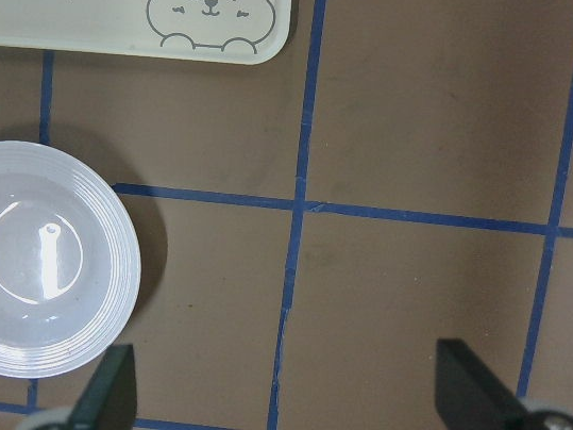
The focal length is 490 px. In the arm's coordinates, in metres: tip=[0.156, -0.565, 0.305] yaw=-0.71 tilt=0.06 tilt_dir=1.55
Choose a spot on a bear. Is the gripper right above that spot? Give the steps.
Bear: pixel (208, 1)
Going straight down, the gripper lands at: (271, 213)
Error right in the picture ≈ -0.053 m
Error up in the picture ≈ 0.195 m
Picture right, in the arm's axes = (cos(yaw), sin(yaw)) = (cos(-0.71), sin(-0.71)) = (0.758, -0.652)
Picture up, in the arm's axes = (-sin(yaw), cos(yaw)) = (0.652, 0.758)
Move = error right × picture right + error up × picture up = -0.053 × (0.758, -0.652) + 0.195 × (0.652, 0.758) = (0.087, 0.182) m
New position = tip + move = (0.156, -0.565) + (0.087, 0.182) = (0.243, -0.383) m
Distance to move = √(0.087² + 0.182²) = 0.202 m
Lined up (within 0.02 m)? 0.202 ≥ 0.02, so no
